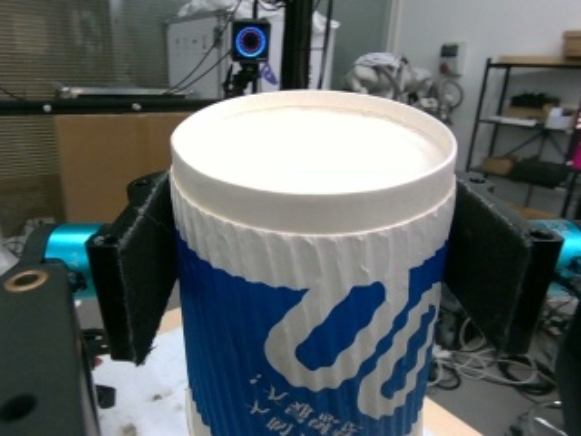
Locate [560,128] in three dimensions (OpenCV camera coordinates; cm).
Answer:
(184.1, -61.6, 275.7)

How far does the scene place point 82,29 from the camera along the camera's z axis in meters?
2.145

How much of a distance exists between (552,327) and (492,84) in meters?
2.087

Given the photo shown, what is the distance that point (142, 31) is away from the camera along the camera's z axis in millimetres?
2333

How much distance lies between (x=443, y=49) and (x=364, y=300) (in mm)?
3821

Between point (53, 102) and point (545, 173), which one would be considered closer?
point (53, 102)

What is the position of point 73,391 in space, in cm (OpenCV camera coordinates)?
(-2.7, 2.1, 4.7)

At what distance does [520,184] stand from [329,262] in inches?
142.45

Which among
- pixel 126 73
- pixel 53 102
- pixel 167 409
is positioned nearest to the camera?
pixel 167 409

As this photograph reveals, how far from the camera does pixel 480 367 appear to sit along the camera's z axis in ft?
5.493

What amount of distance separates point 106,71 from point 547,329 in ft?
8.802

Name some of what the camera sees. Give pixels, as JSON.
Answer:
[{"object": "cup", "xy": [316, 164]}]

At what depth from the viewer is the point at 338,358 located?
77 mm

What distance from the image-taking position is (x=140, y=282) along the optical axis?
7.9cm

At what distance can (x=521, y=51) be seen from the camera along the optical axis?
300.6 centimetres

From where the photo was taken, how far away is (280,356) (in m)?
0.076

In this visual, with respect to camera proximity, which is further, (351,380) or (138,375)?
(138,375)

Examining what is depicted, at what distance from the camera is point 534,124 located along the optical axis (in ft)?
9.148
